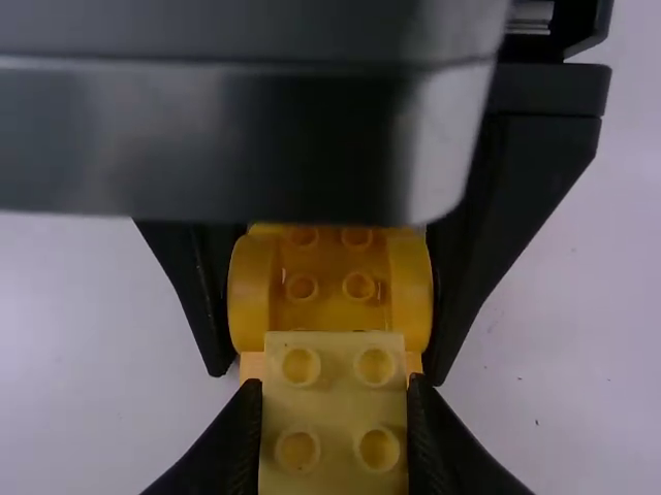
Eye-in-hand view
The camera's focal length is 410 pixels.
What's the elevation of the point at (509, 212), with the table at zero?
6.3 cm
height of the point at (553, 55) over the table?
8.0 cm
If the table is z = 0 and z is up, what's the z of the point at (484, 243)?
5.6 cm
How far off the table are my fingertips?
3.6 cm
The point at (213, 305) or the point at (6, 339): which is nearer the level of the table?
The point at (6, 339)
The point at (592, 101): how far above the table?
8.1 cm
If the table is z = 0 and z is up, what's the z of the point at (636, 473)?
0.0 cm
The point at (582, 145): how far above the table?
7.6 cm
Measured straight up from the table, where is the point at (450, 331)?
2.9 cm
